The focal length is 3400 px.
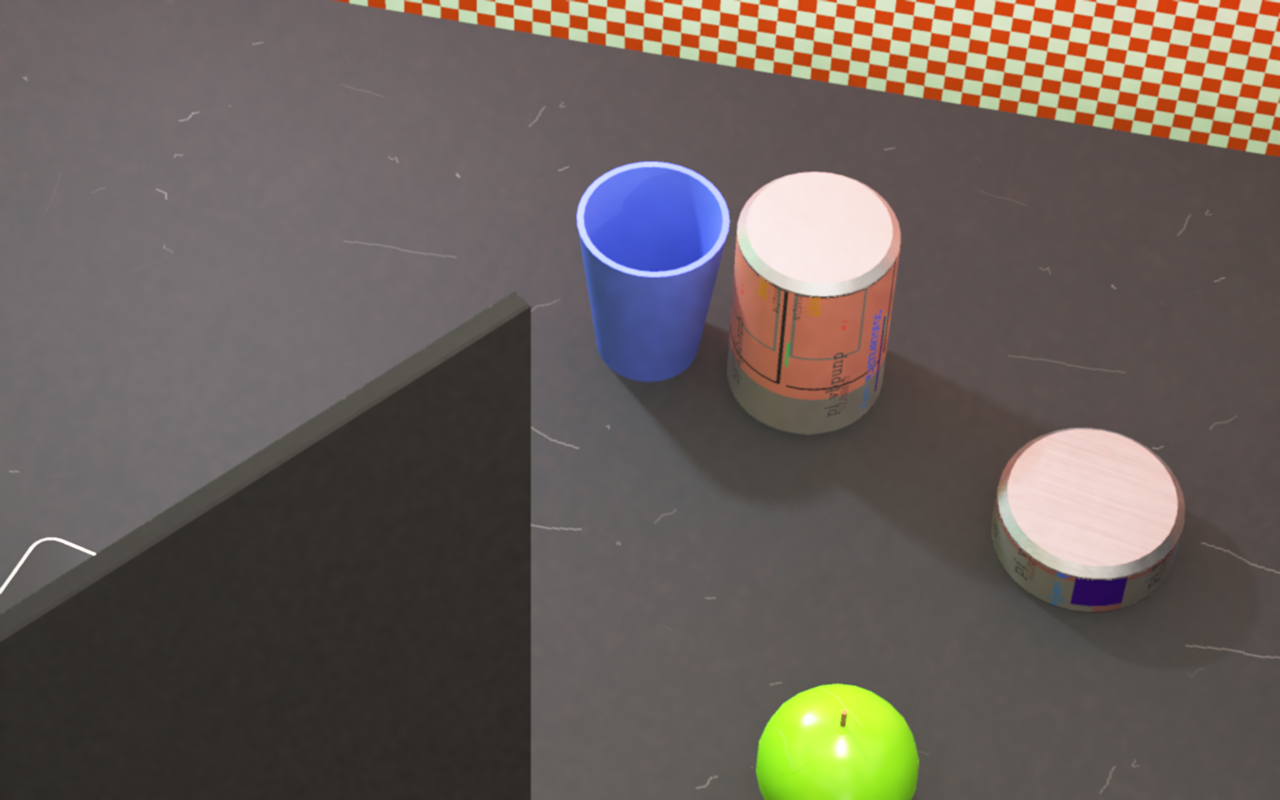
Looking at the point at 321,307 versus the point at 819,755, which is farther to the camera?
the point at 321,307

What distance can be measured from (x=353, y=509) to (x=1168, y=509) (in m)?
0.587

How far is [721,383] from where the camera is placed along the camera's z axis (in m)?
1.620

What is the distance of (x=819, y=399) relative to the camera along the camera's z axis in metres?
1.576

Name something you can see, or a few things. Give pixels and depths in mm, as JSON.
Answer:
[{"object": "cup", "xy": [651, 238], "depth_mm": 1615}]

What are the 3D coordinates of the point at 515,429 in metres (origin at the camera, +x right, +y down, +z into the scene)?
(-0.040, 0.009, 1.086)

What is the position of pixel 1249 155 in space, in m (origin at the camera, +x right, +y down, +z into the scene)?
(0.308, -0.123, 1.719)

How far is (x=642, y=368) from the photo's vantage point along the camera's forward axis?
160.9 cm

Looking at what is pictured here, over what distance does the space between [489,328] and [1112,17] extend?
81.8 centimetres

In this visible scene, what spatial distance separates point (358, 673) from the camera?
44.05 inches

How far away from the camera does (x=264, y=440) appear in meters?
1.592

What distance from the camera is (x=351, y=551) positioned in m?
1.065

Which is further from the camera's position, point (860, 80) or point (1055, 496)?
point (860, 80)

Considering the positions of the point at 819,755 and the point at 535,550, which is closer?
the point at 819,755

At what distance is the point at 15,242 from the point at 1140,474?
556 mm

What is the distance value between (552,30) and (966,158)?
27.9 centimetres

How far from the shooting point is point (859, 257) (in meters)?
1.526

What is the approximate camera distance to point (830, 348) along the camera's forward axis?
1547 millimetres
